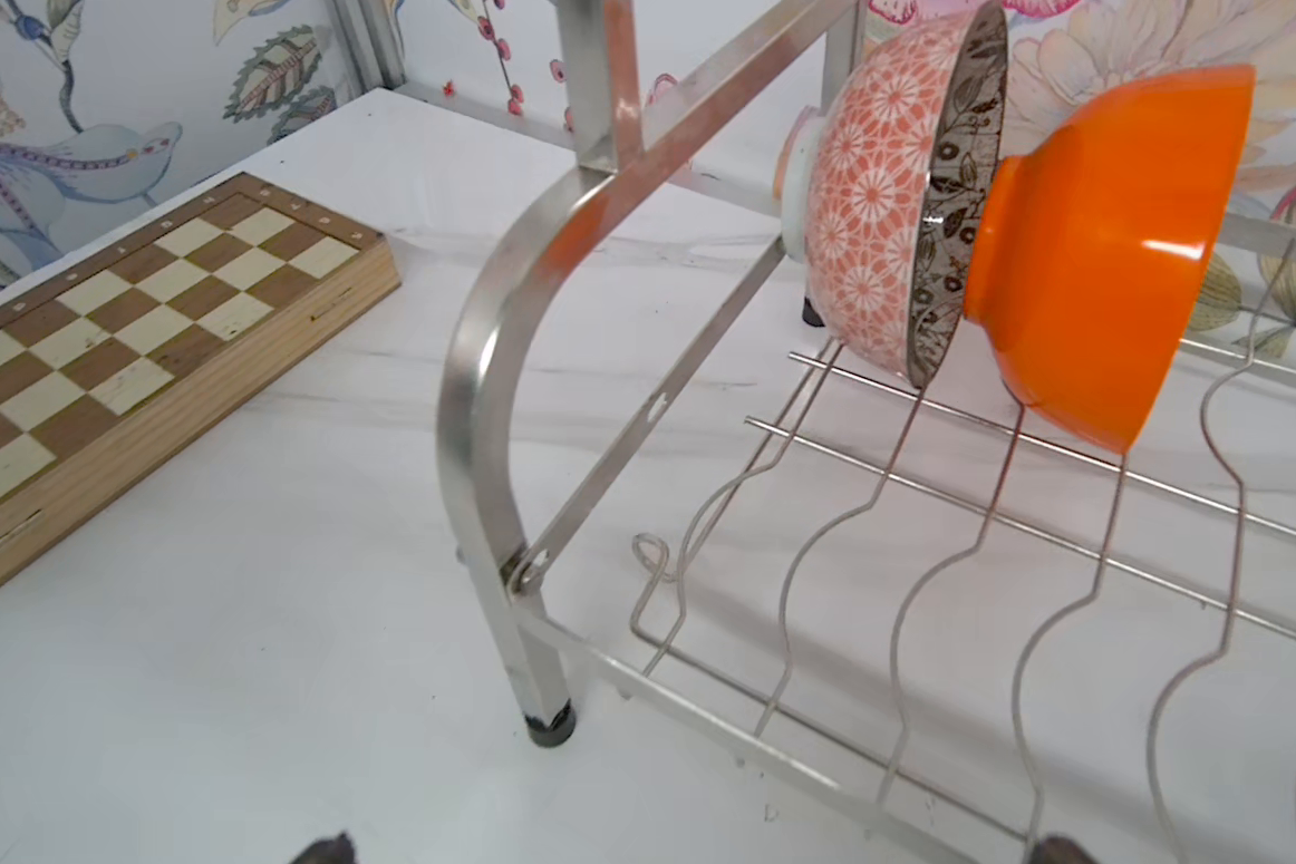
| grip width for the orange bowl at column 1100, row 223 | 67 mm |
